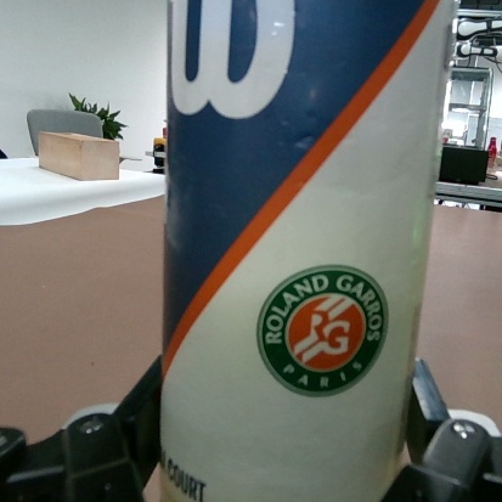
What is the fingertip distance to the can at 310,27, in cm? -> roughly 12.4 centimetres
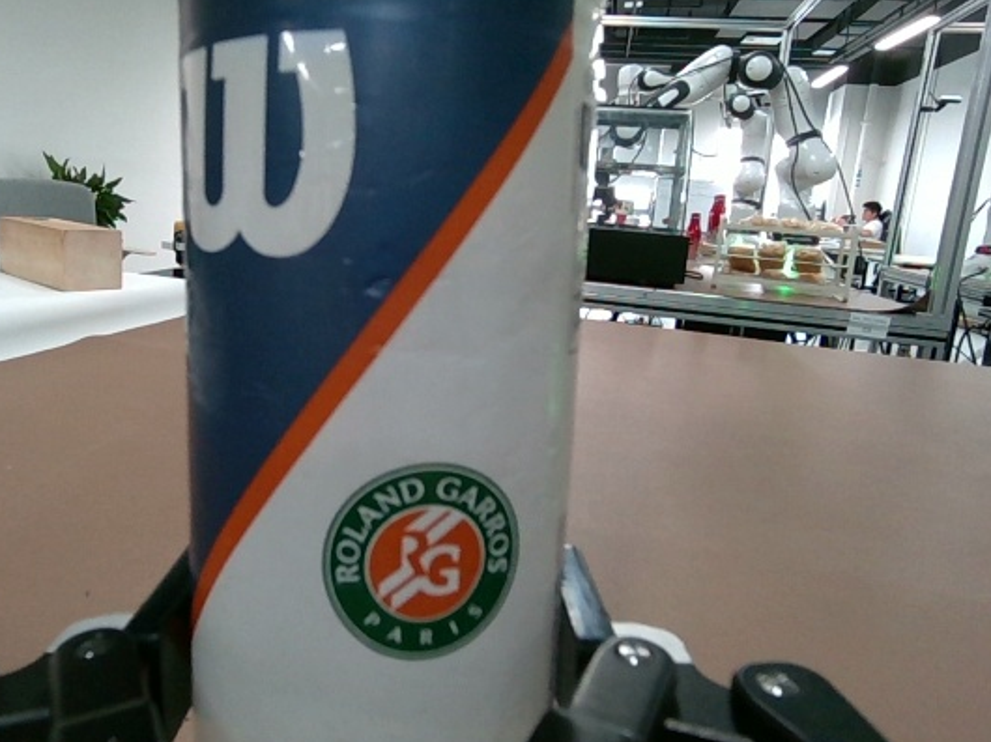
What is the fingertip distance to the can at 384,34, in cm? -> roughly 12.3 centimetres
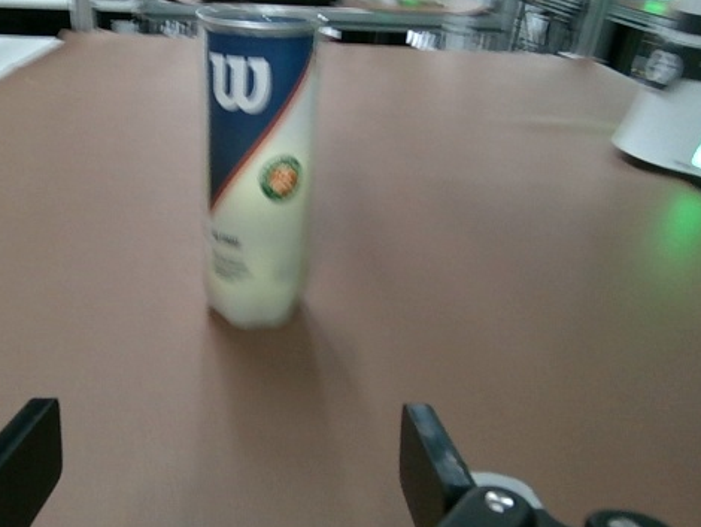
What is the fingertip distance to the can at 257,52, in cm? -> roughly 22.0 centimetres
